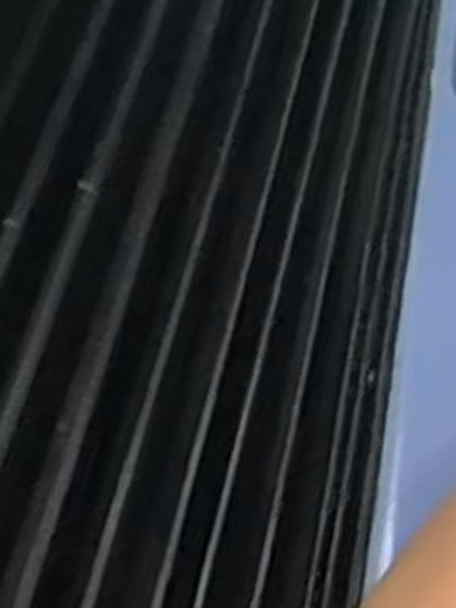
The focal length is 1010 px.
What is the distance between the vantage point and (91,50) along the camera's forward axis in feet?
1.39

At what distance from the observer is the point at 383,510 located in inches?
13.29

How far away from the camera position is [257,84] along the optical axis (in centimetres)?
41.5

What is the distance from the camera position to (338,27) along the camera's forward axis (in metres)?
0.44

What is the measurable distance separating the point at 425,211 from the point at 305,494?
5.91 inches

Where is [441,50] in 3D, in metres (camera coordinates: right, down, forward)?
(0.089, -0.106, 0.432)

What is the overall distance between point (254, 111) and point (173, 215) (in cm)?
5.9

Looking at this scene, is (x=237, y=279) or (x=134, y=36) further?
(x=134, y=36)

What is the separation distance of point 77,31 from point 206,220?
11.0cm

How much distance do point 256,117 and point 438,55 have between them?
0.09m

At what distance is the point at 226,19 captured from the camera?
0.44m

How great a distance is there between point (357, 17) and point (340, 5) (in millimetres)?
11

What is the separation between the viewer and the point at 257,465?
35.0 centimetres

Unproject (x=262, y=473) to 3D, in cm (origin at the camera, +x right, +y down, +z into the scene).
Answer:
(1.1, 5.6, 34.7)

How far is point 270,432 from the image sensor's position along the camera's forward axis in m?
0.35

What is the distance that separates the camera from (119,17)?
438mm

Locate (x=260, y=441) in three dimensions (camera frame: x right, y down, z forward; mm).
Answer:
(10, 46, 352)

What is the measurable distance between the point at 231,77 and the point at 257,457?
0.16 m

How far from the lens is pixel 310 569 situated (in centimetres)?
32.3

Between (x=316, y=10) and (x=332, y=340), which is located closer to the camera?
(x=332, y=340)
